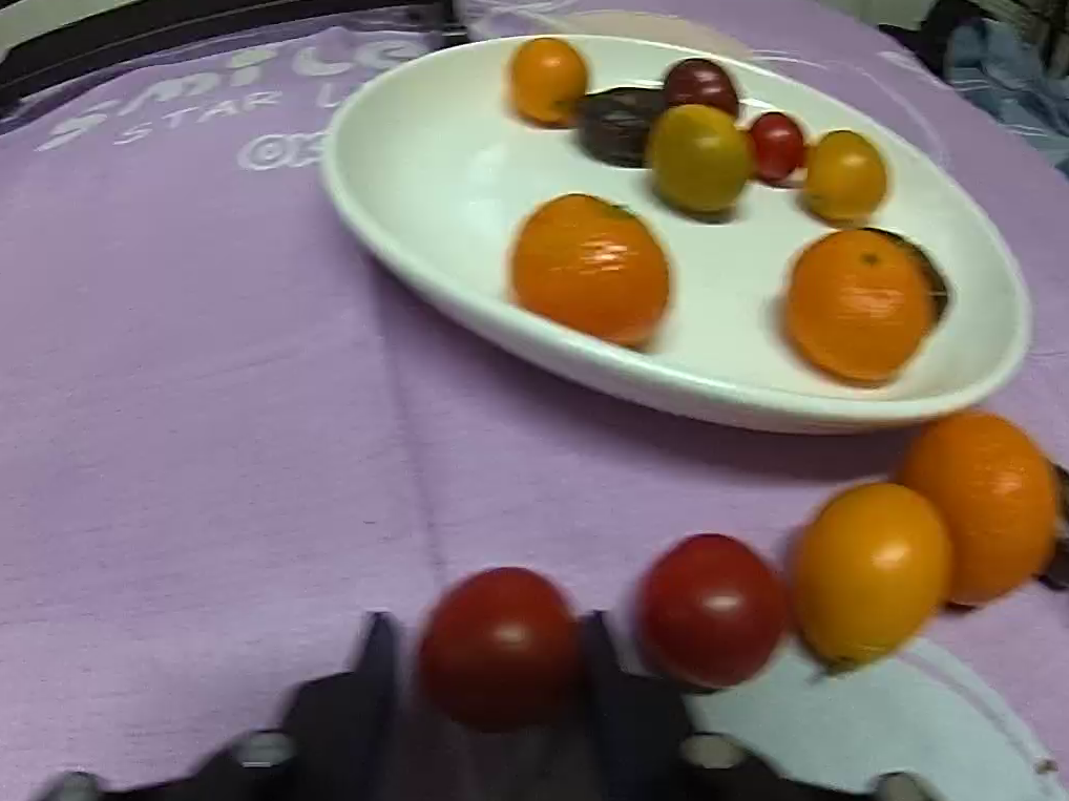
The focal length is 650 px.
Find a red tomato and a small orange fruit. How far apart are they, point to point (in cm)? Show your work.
Red tomato: pixel (498, 644), depth ≈ 10.6 cm
Small orange fruit: pixel (983, 473), depth ≈ 10.9 cm
Gap across the image ≈ 10.9 cm
Depth gap = 10.9 − 10.6 = 0.3 cm
Distance = √(gap across the image² + depth gap²) = √(10.9² + 0.3²) = 10.9 cm
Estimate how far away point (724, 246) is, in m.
0.20
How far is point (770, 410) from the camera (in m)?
0.12
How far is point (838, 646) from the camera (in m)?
0.11
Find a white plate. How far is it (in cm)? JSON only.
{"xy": [428, 165], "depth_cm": 22.2}
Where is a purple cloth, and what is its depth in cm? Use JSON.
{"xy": [72, 464], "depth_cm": 14.9}
